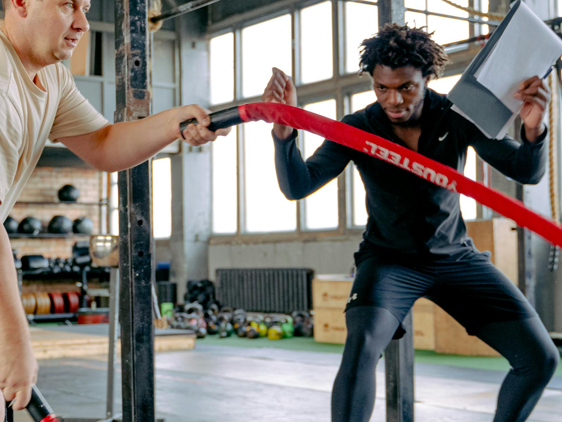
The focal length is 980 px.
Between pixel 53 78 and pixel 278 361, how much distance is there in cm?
693

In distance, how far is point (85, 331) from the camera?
1152cm

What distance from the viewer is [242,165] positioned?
50.7ft

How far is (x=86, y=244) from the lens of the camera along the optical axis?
51.1ft

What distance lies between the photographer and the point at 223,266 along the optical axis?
52.0ft

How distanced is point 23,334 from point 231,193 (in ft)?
45.6

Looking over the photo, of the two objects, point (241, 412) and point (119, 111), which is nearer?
point (119, 111)

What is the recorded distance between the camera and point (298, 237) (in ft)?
47.0

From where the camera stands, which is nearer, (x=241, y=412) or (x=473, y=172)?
(x=241, y=412)

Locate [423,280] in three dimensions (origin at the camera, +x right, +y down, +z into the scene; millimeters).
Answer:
(484, 239, 3368)

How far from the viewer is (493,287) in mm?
3424

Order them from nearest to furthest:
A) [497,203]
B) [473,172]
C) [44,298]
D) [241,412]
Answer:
1. [497,203]
2. [241,412]
3. [473,172]
4. [44,298]

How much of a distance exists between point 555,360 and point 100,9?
527 inches

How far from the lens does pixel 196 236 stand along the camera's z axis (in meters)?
16.2

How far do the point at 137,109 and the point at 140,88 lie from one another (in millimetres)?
70

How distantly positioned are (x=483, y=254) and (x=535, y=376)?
478mm

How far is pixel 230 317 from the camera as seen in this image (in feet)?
43.9

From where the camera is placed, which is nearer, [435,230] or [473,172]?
[435,230]

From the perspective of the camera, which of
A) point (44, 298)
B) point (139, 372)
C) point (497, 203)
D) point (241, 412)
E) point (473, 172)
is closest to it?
point (497, 203)

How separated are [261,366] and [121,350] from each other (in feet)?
19.2

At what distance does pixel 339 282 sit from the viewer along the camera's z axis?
1106 cm

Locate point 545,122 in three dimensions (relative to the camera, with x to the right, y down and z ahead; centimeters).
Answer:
(87, -29, 328)

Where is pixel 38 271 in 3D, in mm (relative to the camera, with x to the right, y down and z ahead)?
(-3614, 904, 14426)
